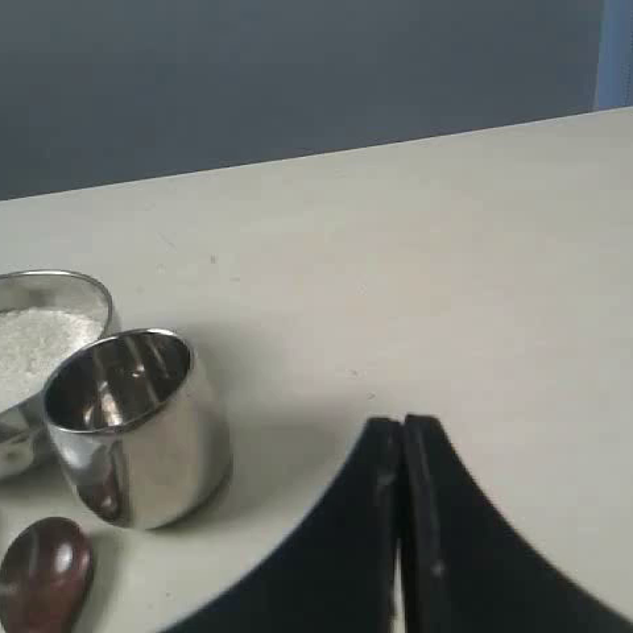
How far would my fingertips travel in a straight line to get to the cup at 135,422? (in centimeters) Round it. 18 cm
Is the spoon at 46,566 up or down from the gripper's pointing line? down
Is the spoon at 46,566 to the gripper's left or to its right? left
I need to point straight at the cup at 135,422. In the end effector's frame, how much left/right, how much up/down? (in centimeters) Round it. 11 cm left, then 7 cm down
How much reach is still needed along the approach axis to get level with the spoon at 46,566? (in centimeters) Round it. 13 cm
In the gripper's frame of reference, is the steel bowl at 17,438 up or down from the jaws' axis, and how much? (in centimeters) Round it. 10 cm down
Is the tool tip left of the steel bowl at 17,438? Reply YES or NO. NO
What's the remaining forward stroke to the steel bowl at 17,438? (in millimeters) 166 mm
